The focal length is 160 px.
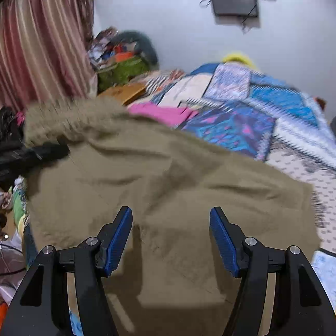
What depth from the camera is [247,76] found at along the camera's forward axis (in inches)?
22.42

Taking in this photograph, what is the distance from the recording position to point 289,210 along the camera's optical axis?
0.142 meters

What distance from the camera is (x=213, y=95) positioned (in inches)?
21.36

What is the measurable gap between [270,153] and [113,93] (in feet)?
3.024

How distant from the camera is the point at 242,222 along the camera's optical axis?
13.3cm

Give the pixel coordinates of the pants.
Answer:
(174, 186)

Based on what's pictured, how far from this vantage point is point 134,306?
0.083 metres

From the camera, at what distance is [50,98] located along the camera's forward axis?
1.187 meters

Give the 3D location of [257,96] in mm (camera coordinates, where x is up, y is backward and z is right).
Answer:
(258, -465, 316)

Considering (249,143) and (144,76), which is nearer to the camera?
(249,143)

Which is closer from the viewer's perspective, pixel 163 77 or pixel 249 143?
pixel 249 143

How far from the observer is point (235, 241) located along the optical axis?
0.074 m

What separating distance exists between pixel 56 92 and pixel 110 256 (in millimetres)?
1814

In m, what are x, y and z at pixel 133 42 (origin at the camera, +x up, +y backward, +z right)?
(1.348, -1.295, -0.374)

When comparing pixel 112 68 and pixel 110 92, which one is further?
pixel 112 68

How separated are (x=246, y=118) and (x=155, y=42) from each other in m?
1.666

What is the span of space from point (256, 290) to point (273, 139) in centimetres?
33.7

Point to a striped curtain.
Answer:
(33, 52)

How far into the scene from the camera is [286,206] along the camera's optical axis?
0.145 meters
